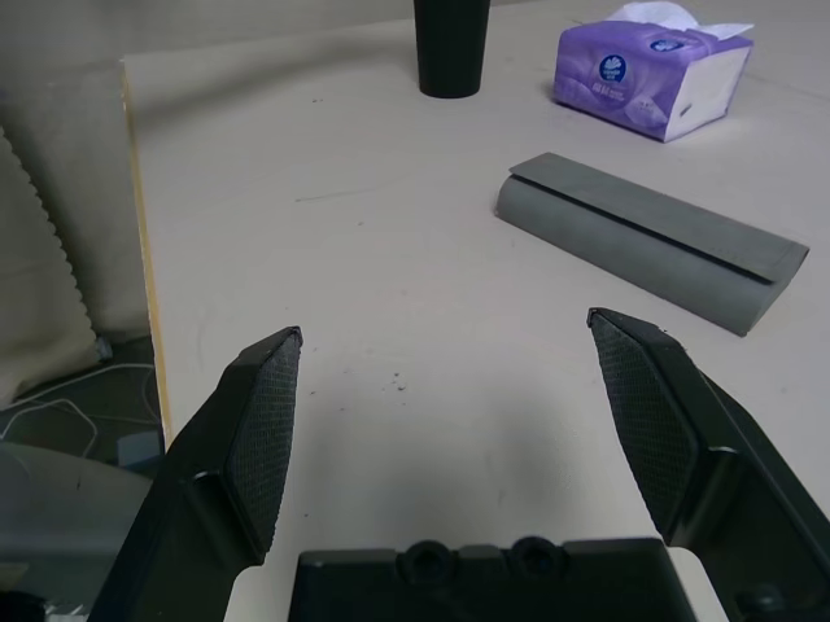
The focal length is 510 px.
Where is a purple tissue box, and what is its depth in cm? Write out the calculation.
Location: (650, 78)
Opposite edges: (557, 68), (733, 93)
Apparent size = sqrt((733 - 557)**2 + (93 - 68)**2) = 178 px
Real size ~ 14.7 cm
Depth = focal length * real size / apparent size = 510 * 14.7 / 178 = 42.1 cm
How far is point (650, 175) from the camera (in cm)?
36.9
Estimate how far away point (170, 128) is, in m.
0.463
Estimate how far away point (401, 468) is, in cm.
19.7
